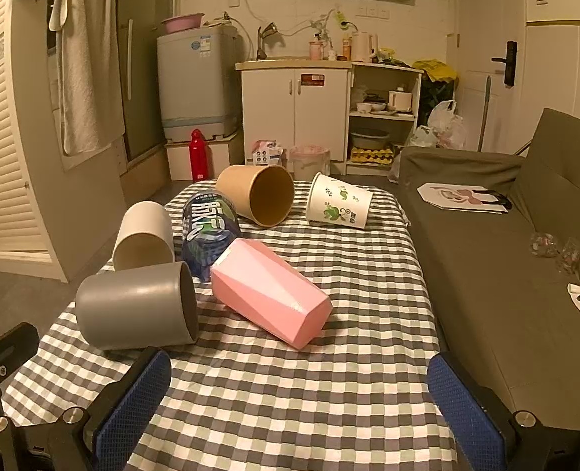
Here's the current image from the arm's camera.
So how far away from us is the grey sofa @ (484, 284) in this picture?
62.0 centimetres.
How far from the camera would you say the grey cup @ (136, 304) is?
21.2 centimetres.
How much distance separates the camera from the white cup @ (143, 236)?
29.3 centimetres.
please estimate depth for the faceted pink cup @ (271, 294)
23.5 centimetres.
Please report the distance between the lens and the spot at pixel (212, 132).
196.3 centimetres.
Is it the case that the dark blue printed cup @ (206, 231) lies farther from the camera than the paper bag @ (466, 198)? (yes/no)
No.
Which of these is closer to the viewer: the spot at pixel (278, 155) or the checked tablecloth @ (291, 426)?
The checked tablecloth @ (291, 426).
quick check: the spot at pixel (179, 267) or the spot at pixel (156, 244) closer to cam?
The spot at pixel (179, 267).
